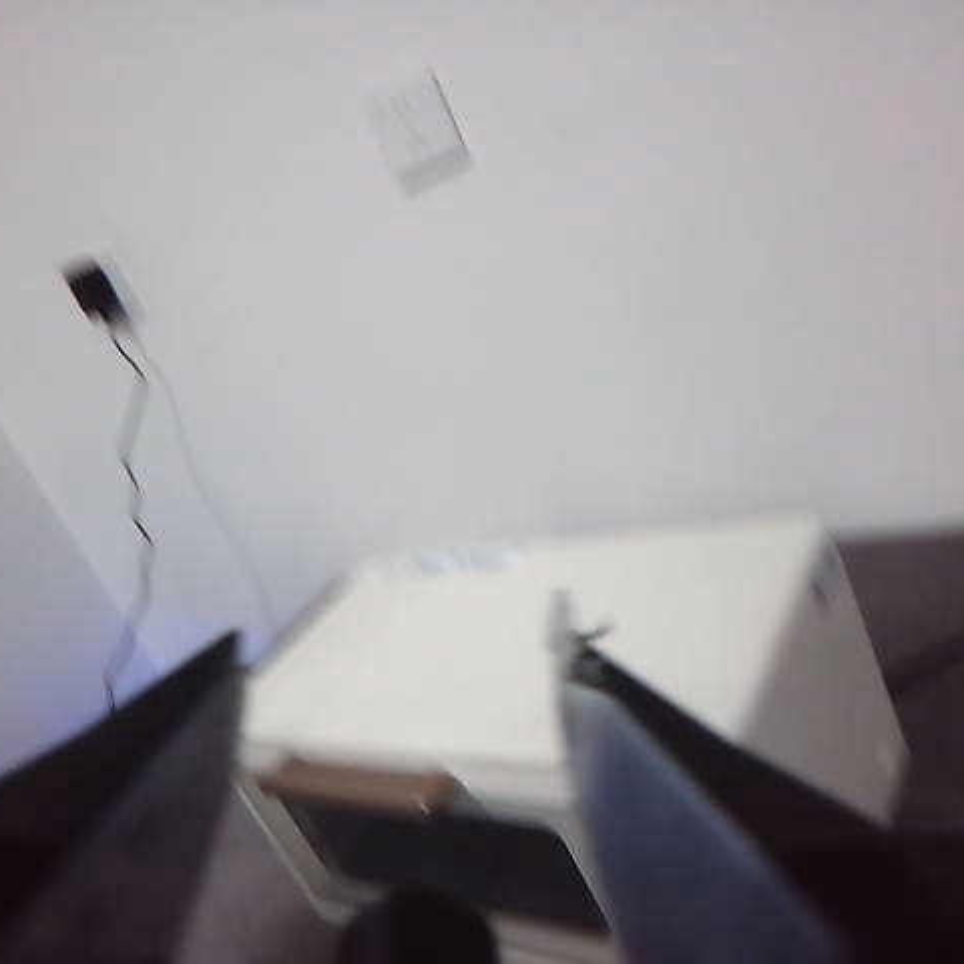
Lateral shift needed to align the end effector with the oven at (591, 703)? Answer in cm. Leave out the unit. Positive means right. 2.3
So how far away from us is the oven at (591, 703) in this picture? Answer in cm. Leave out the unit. 11.0
